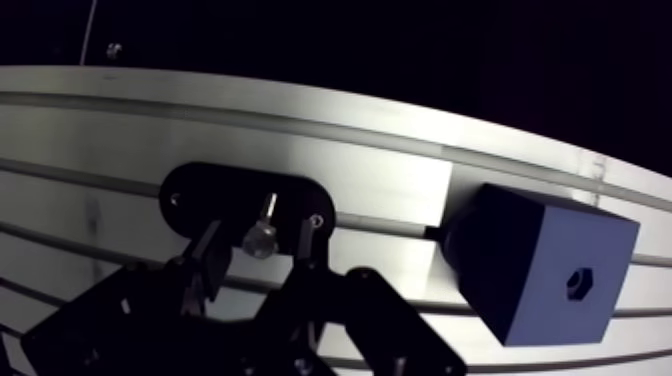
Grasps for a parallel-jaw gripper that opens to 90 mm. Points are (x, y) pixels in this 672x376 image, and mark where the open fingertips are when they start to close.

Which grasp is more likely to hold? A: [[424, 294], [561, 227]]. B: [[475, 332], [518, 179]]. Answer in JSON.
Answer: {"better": "B", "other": "finger_hits_object"}

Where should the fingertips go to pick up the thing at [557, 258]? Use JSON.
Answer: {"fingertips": [[480, 332], [534, 183]]}

